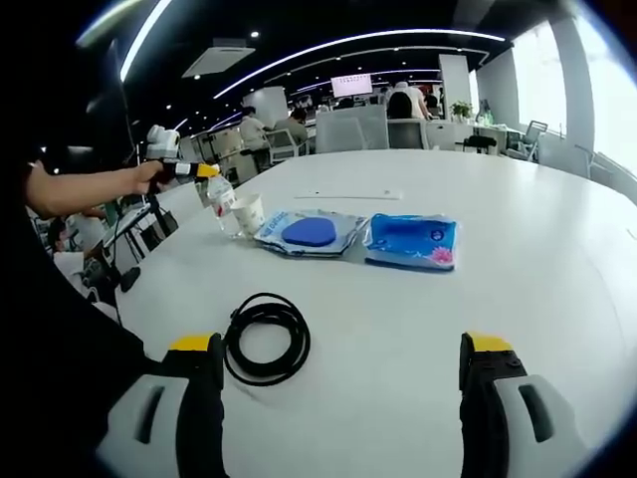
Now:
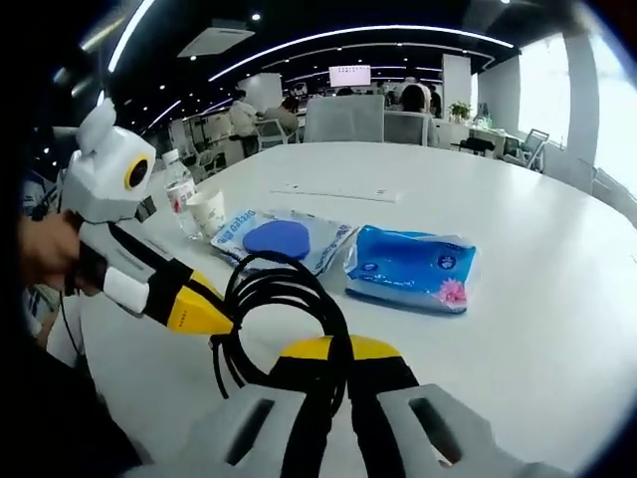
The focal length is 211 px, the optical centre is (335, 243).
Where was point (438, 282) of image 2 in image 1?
[431, 248]
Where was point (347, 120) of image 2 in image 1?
[355, 131]
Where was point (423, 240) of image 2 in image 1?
[417, 220]
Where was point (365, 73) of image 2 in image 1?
[366, 81]
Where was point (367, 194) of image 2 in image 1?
[377, 194]
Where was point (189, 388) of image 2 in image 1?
[246, 342]
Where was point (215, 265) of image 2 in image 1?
[259, 254]
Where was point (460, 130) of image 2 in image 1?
[462, 129]
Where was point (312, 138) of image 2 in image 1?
[323, 149]
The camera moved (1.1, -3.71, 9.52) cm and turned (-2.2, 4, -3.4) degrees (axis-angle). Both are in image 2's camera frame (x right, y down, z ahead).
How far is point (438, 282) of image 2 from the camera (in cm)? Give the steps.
Match in image 1: (431, 248)
Lens distortion: too large to triangulate
Depth ≈ 20.4 cm
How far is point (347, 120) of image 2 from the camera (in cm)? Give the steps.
Match in image 1: (355, 131)
Lens distortion: too large to triangulate
Depth ≈ 104.3 cm
